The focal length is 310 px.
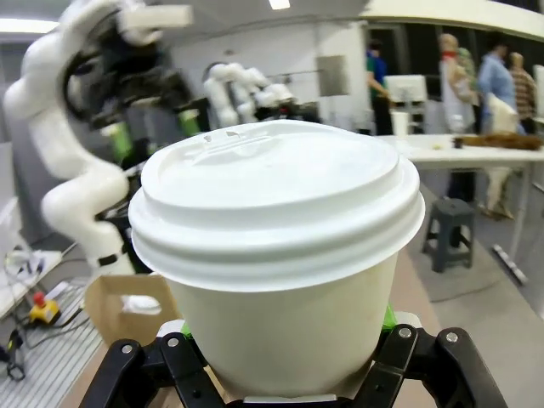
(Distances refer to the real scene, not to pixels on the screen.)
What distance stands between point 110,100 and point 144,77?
0.054m

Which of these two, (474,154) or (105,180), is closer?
(105,180)

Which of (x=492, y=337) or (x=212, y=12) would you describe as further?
(x=212, y=12)

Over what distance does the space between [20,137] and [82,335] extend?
2799 millimetres

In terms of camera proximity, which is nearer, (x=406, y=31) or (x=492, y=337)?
(x=492, y=337)

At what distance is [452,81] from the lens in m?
2.381

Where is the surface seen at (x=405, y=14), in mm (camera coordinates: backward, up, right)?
(-4930, 3975, 2675)

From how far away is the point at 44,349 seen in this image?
2.073 ft

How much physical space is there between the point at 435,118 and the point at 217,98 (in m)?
3.511

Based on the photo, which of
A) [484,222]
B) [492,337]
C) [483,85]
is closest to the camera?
[492,337]

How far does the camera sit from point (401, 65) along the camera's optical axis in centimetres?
549.0

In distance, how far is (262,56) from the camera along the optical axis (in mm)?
5812

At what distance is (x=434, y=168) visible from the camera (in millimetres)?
1376

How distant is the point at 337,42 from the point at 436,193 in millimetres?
3945

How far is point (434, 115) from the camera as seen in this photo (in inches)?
158.87

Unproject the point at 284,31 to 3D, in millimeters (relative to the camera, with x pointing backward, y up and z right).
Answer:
(-5572, 3652, 248)

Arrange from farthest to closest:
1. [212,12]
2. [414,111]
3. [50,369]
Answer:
[414,111] → [212,12] → [50,369]

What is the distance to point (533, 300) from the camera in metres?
1.395

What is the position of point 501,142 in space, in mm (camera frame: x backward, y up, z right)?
(-1474, 418, 1389)

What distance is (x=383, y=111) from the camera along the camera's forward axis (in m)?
4.254

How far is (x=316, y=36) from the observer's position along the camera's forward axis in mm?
5552

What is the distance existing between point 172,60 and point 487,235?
256.69 inches

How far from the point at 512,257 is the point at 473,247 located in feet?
1.114
